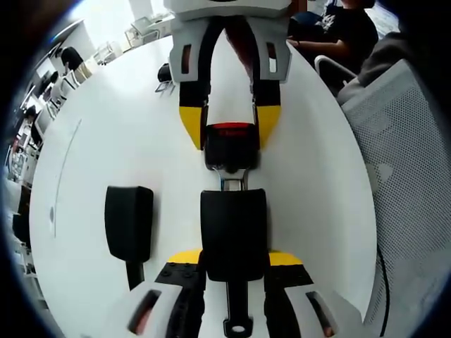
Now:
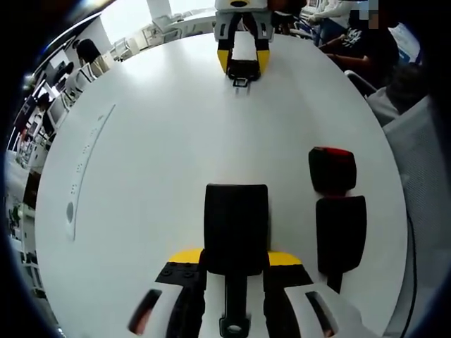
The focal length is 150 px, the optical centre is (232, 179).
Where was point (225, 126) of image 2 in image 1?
[139, 133]
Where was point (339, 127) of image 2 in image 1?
hidden
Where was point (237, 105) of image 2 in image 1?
[153, 111]
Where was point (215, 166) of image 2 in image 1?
[125, 170]
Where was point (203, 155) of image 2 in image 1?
[120, 161]
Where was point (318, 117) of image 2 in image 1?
[234, 104]
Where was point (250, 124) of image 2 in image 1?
[157, 128]
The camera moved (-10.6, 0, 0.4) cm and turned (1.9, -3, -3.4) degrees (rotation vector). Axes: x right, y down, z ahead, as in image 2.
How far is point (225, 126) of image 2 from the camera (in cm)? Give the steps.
Same point in image 1: (139, 133)
Lens distortion: too large to triangulate
Depth by eye ≈ 17.2 cm
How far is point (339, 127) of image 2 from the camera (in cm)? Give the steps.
Same point in image 1: hidden, so can't triangulate
Depth by eye ≈ 16.7 cm
